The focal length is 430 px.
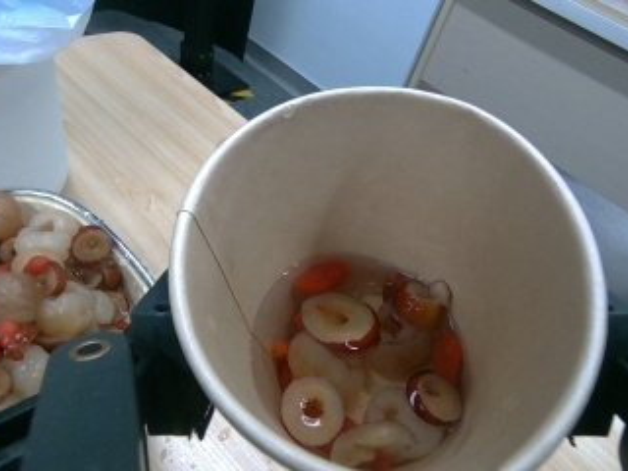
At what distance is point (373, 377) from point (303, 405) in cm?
2.2

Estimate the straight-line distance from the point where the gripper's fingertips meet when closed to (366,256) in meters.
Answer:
0.025

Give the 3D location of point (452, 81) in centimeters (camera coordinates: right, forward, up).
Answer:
(46.2, 140.2, 51.3)

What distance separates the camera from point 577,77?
1.159m

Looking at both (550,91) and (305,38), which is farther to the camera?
(305,38)

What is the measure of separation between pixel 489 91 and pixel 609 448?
47.80 inches

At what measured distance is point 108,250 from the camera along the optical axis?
212 mm

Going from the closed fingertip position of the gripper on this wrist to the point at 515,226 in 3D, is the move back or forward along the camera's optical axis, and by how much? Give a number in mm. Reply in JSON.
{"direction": "back", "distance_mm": 25}

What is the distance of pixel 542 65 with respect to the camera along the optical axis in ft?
3.951

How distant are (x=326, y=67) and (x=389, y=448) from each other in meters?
1.727

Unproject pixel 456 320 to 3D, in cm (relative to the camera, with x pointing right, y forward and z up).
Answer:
(4.1, 12.2, -2.5)

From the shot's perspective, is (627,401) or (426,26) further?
(426,26)

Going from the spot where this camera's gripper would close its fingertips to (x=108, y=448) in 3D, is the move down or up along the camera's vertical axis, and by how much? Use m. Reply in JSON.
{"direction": "down", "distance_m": 0.018}

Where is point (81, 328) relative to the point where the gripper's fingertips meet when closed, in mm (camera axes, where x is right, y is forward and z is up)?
(-108, 66, -32)

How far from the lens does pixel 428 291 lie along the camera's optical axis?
0.414ft

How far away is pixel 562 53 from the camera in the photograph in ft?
3.799

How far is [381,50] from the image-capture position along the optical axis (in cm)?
148.5

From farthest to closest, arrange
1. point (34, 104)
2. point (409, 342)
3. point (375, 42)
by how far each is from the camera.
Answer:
point (375, 42)
point (34, 104)
point (409, 342)

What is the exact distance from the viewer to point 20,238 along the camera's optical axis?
0.642ft

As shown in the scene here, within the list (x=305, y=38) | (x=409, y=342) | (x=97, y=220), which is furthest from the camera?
(x=305, y=38)

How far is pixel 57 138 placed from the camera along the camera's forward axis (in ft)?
1.162

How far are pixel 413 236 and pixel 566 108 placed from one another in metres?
1.351

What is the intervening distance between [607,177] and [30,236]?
1439 mm

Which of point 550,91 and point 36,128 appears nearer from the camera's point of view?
point 36,128

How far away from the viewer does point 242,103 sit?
5.441ft

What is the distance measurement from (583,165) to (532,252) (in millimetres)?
1414

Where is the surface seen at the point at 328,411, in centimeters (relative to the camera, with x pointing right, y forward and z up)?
(0.3, 9.7, -4.0)
